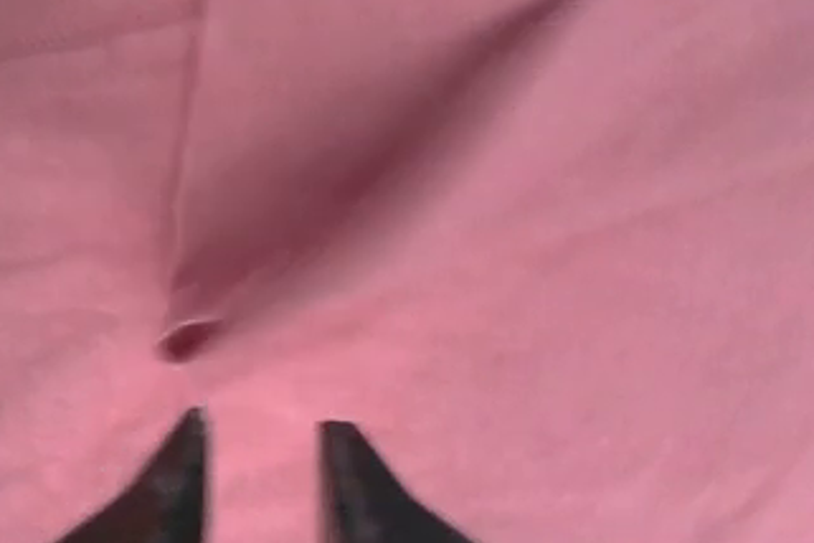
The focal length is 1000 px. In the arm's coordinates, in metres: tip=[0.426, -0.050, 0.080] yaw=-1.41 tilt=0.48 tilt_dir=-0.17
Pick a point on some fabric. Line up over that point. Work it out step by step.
Fabric: at (574, 95)
Spot straight below the gripper: (218, 270)
Gap right in the picture ≈ 0.074 m
Gap up in the picture ≈ 0.036 m
Picture right, in the arm's axes = (cos(yaw), sin(yaw)) = (cos(-1.41), sin(-1.41)) = (0.160, -0.987)
Picture up, in the arm's axes = (-sin(yaw), cos(yaw)) = (0.987, 0.160)
Move = gap right × picture right + gap up × picture up = 0.074 × (0.160, -0.987) + 0.036 × (0.987, 0.160) = (0.047, -0.067) m
New position = tip + move = (0.426, -0.050) + (0.047, -0.067) = (0.473, -0.117) m
Distance to move = √(0.047² + (-0.067)²) = 0.082 m
Lined up before the move (within 0.02 m)? 0.082 ≥ 0.02, so no
